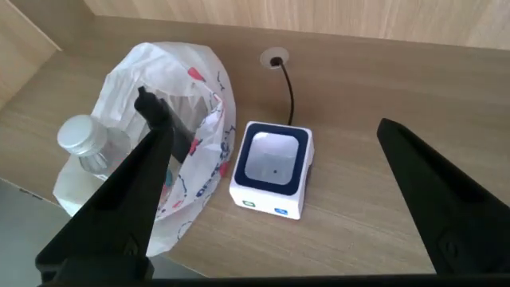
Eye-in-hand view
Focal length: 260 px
Q1. Is the white cap at (82, 136) thinner than 0.8 in in width? True or false?
A1. false

Q2. right or left: where does the bag at (176, 78) have to go to get to the bottle?
A2. left

Q3. how far and which way, in camera directions (left/right, up/down, forward/back), is the bottle at (98, 143) from the white cap at (82, 136)?
A3. right by 0.4 in; down by 0.3 in; forward by 0.3 in

